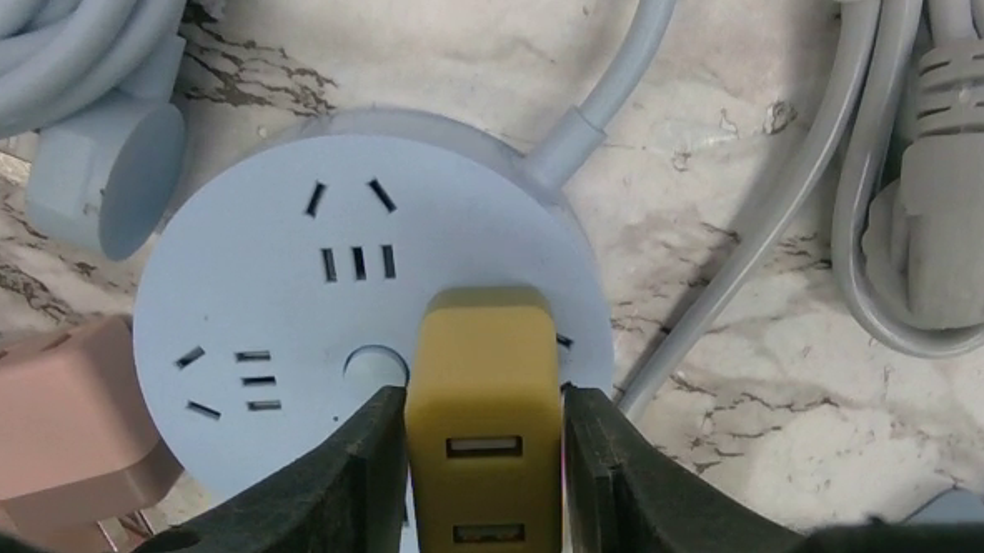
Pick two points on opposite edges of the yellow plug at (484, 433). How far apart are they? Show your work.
Actual size ≈ 2.6 cm
Opposite edges: (407, 433), (560, 433)
Size in pixels = 560 − 407 = 153 px
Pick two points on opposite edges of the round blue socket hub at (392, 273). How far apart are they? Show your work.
Actual size ≈ 10.0 cm
Opposite edges: (135, 347), (574, 222)
Size in pixels = √((574 − 135)² + (347 − 222)²) = 456 px
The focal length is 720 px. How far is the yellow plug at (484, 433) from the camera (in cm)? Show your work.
Depth = focal length × actual size / size in pixels = 720 × 2.6 / 153 = 12.2 cm
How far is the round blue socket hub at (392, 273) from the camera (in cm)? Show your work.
Depth = focal length × actual size / size in pixels = 720 × 10.0 / 456 = 15.8 cm
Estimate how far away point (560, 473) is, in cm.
12.6
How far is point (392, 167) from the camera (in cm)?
14.4
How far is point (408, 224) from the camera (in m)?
0.15
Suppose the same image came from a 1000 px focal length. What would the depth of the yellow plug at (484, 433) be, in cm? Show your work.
Depth = focal length × actual size / size in pixels = 1000 × 2.6 / 153 = 17.0 cm
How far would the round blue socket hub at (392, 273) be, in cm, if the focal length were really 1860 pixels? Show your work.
Depth = focal length × actual size / size in pixels = 1860 × 10.0 / 456 = 40.8 cm
